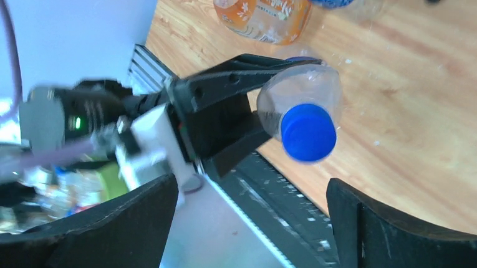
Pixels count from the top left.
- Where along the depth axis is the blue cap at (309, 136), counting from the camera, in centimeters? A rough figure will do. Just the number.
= 14
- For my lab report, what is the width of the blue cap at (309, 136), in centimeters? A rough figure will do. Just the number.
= 3
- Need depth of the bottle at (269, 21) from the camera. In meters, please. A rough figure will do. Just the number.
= 0.37
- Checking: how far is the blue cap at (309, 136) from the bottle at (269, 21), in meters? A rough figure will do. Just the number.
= 0.28
